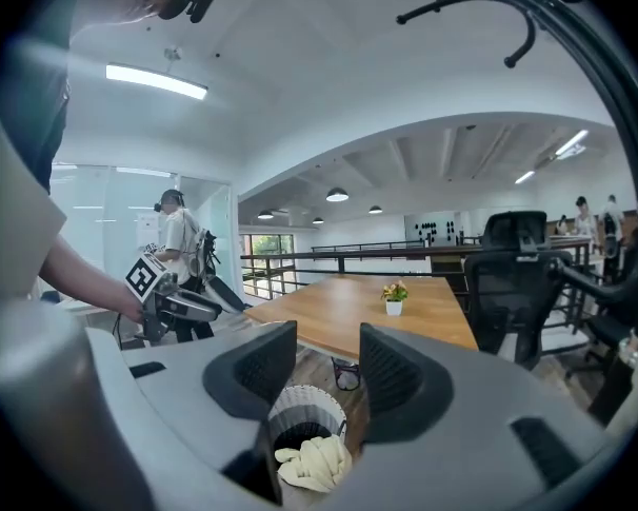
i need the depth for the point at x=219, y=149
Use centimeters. 228
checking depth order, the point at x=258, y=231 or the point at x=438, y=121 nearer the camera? point at x=438, y=121
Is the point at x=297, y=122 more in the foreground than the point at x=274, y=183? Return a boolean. True
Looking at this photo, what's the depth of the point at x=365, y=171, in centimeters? 481
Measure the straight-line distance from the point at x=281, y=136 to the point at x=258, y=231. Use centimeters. 427
